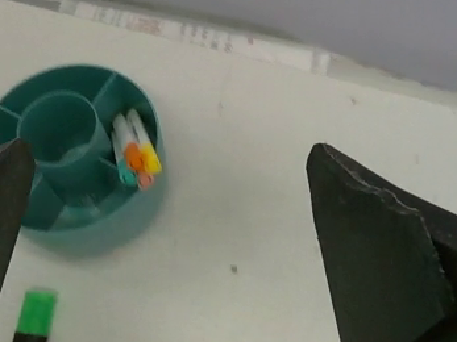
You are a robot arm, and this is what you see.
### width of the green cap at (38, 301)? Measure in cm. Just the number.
2.6

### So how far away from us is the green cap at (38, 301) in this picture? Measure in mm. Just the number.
423

